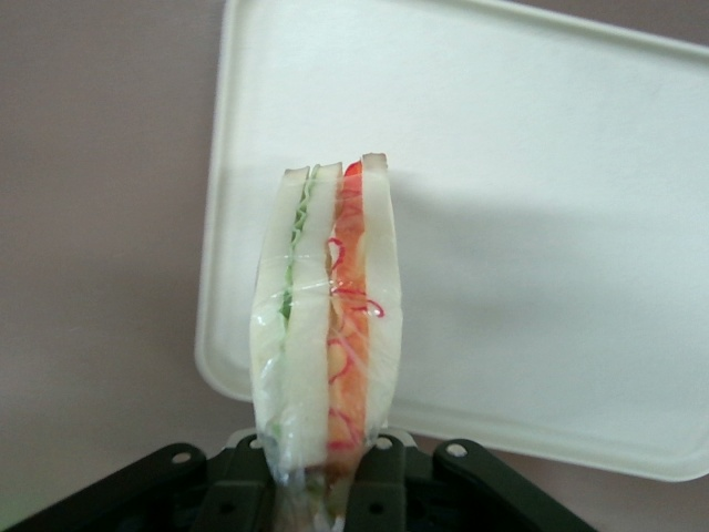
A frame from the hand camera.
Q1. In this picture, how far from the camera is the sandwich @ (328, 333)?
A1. Depth: 131 mm.

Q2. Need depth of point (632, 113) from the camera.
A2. 237 mm or so.

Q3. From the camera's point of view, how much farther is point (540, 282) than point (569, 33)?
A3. Roughly 48 mm farther from the camera.

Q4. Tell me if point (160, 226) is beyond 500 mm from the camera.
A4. no

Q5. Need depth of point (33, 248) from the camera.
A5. Depth: 281 mm.

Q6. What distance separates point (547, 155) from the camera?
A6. 247 mm.

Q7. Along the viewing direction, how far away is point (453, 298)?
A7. I'd estimate 280 mm.

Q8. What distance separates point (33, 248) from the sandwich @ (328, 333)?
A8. About 256 mm, straight-line.

